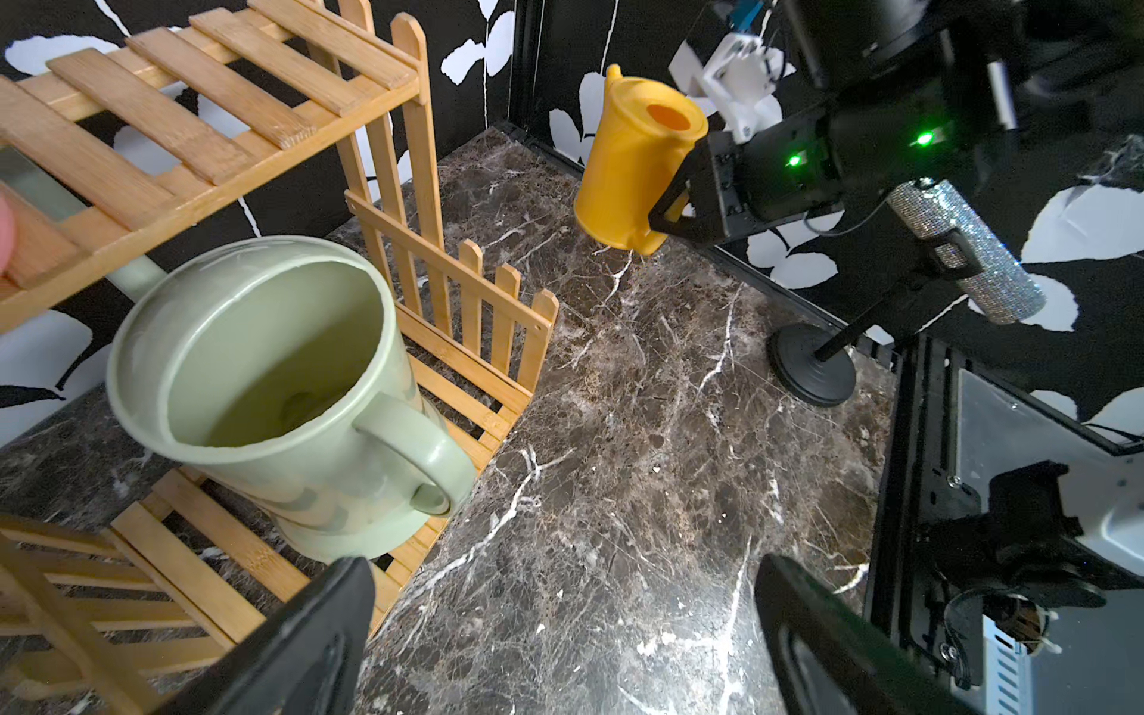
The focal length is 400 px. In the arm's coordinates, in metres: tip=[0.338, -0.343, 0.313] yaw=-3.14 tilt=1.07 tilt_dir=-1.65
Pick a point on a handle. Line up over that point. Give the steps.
Handle: at (387, 420)
Where the gripper would land: (509, 619)
Offset right in the image ≈ -0.068 m
Offset up in the image ≈ 0.063 m
Image right, in the arm's axes = (cos(yaw), sin(yaw)) = (cos(-3.14), sin(-3.14)) = (-1.000, -0.002)
Image up, in the arm's axes = (-sin(yaw), cos(yaw)) = (0.002, -1.000)
Move = offset right · image right + offset up · image up = -0.068 · (-1.000, -0.002) + 0.063 · (0.002, -1.000) = (0.068, -0.063) m
Goal = tip + move = (0.338, -0.343) + (0.068, -0.063) = (0.406, -0.406) m
Length of the move = √(0.068² + (-0.063)²) = 0.093 m
Already lined up (within 0.02 m)? 0.093 ≥ 0.02, so no
